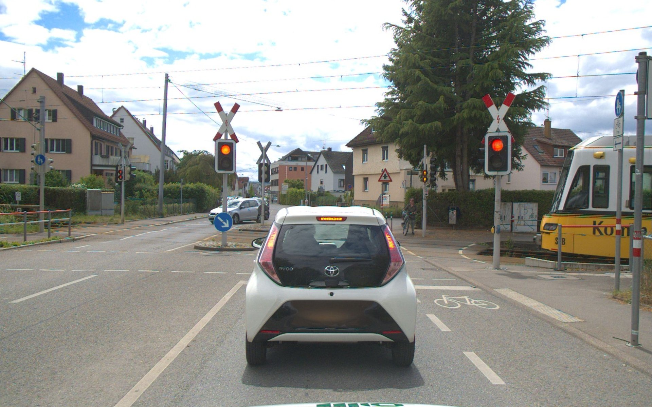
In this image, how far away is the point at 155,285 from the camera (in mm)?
9812

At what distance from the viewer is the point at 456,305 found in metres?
8.54

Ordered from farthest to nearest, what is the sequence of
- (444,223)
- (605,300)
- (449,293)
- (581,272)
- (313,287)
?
(444,223), (581,272), (449,293), (605,300), (313,287)

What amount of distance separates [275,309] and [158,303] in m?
3.84

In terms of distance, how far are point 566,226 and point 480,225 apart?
14.4m

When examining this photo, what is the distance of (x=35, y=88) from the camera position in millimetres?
52737

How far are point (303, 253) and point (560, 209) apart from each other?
42.4ft

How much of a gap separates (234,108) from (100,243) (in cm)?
671

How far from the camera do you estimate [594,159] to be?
51.4 ft

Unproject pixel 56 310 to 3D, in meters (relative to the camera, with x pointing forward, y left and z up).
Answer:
(7.52, 3.77, -1.45)

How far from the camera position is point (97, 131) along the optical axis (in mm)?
56924

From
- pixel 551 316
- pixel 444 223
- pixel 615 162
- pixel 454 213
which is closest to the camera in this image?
pixel 551 316

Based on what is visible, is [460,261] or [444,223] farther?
[444,223]

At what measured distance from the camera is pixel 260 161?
29.7m

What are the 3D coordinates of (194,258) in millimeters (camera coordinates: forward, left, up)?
(14328, 3585, -1460)

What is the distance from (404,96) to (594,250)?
47.3 feet

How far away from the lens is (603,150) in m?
15.4

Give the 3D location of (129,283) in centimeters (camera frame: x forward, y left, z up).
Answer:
(1001, 367, -144)

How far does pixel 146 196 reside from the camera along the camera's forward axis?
43850 mm

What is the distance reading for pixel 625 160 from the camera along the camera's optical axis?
50.4 feet

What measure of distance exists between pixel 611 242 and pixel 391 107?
13.9 m

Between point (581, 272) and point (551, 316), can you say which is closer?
point (551, 316)

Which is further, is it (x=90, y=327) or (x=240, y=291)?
(x=240, y=291)
